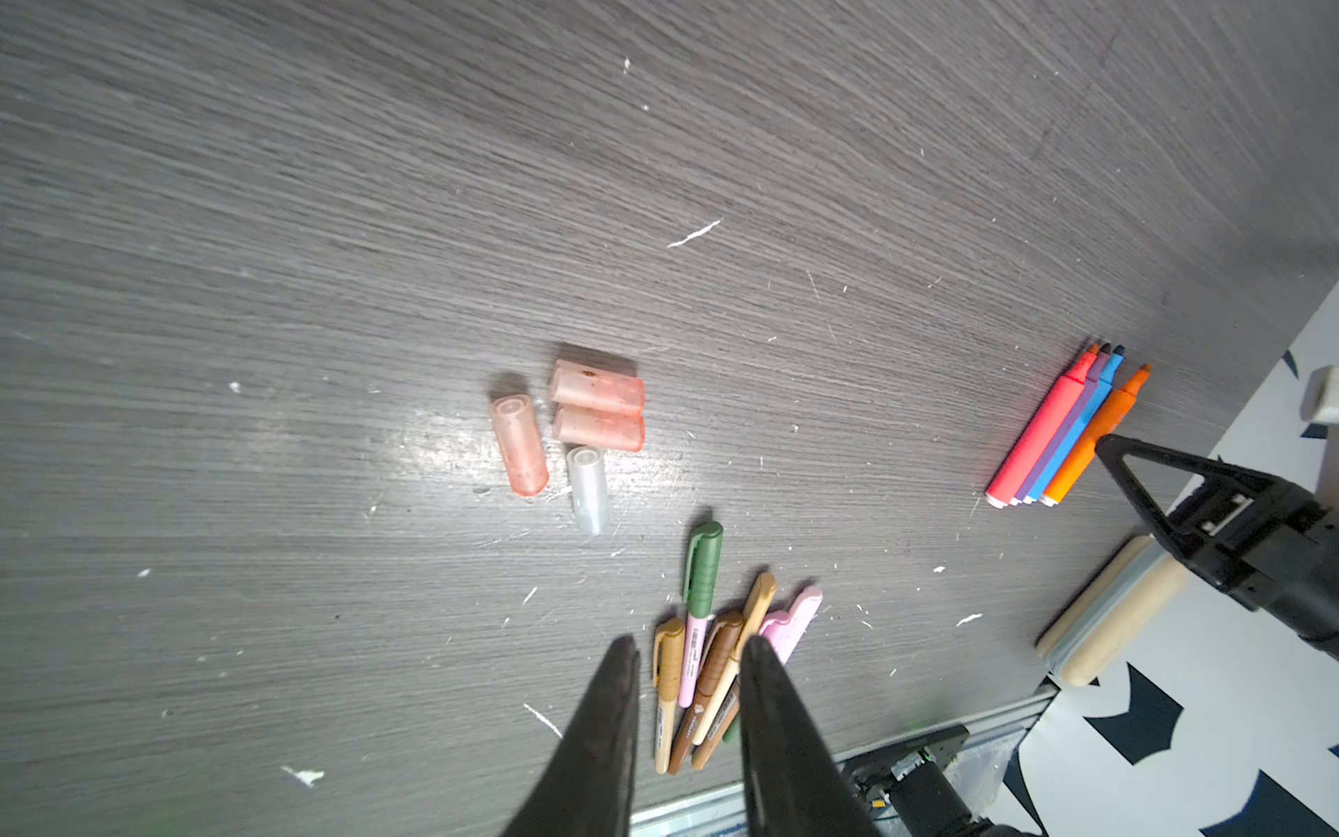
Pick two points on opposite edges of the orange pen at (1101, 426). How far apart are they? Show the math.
Real span ≈ 12.9 cm
Edge pixels: (1044, 503), (1148, 364)
Span in pixels = √((1148 - 1044)² + (503 - 364)²) = 174 px
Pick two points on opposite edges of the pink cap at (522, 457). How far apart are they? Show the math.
Real span ≈ 3.9 cm
Edge pixels: (508, 396), (531, 496)
Span in pixels = √((531 - 508)² + (496 - 396)²) = 103 px
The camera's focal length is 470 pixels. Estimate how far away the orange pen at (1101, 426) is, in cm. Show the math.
Depth = focal length × real span / span in pixels = 470 × 12.9 / 174 = 34.8 cm
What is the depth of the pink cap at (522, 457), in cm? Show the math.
Depth = focal length × real span / span in pixels = 470 × 3.9 / 103 = 17.8 cm
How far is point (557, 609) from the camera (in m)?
0.238
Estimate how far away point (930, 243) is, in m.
0.235
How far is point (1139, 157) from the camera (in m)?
0.270
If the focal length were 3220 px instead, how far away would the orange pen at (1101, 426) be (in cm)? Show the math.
Depth = focal length × real span / span in pixels = 3220 × 12.9 / 174 = 238.7 cm
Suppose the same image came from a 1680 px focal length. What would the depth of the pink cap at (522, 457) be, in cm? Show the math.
Depth = focal length × real span / span in pixels = 1680 × 3.9 / 103 = 63.6 cm
